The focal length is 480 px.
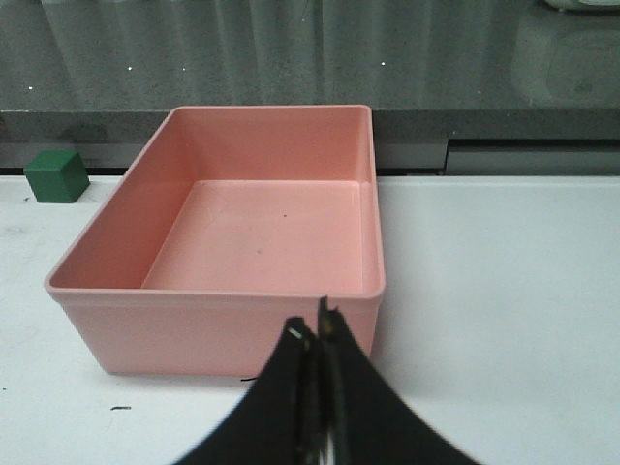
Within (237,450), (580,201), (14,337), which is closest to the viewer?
(237,450)

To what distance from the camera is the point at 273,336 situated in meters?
0.349

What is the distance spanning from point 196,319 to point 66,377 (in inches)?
5.63

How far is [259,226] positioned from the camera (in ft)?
1.796

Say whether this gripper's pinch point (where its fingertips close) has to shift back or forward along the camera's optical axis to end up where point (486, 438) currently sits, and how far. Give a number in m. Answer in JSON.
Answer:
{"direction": "forward", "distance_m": 0.223}

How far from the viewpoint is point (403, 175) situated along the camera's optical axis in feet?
2.111

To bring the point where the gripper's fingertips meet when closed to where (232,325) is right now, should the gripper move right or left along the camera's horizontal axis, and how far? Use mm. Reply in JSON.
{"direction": "left", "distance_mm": 56}

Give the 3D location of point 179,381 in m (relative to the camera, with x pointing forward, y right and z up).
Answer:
(0.388, -0.103, -0.129)

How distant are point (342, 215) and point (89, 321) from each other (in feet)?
0.985

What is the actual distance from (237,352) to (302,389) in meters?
0.292

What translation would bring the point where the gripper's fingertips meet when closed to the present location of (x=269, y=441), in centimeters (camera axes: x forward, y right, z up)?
(-5.0, -0.8, 0.1)

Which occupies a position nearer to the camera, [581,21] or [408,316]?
[408,316]

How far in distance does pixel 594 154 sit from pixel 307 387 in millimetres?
635

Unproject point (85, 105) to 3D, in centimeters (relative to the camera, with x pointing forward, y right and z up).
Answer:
(62.2, -28.6, 15.0)

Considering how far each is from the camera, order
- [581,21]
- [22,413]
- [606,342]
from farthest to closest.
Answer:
[581,21] → [606,342] → [22,413]

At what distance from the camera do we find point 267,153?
603mm

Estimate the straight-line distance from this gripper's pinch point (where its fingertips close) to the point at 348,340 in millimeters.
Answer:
21

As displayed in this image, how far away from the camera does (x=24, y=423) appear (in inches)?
14.28

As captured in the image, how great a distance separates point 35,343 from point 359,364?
16.88 inches

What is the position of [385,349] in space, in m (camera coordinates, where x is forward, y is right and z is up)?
(0.404, 0.066, -0.108)

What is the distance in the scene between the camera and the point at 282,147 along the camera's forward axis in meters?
0.598

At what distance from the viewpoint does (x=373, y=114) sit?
58.1 cm

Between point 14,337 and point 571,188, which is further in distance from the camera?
point 571,188

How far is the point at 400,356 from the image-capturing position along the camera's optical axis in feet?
1.307

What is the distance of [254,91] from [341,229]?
0.781 feet

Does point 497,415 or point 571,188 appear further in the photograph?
point 571,188

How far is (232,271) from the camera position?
1.596 feet
